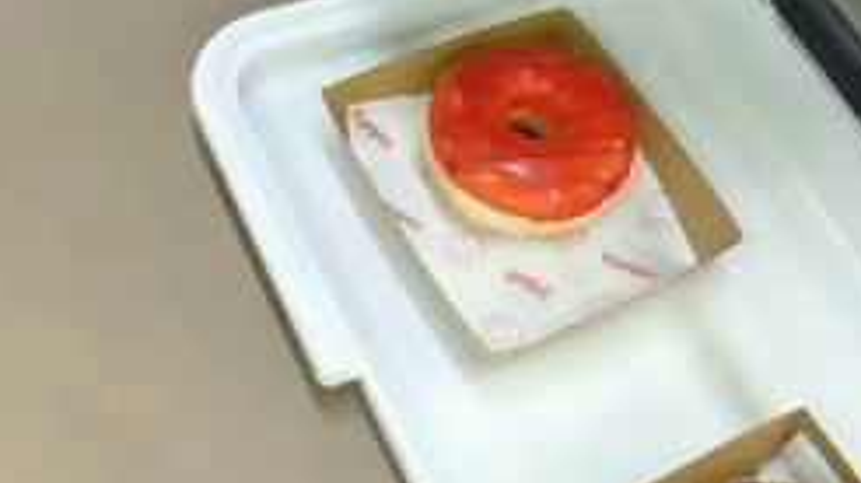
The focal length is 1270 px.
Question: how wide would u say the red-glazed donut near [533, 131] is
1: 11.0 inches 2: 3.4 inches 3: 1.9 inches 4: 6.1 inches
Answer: 2

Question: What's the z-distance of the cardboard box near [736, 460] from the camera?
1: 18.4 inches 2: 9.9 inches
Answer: 1

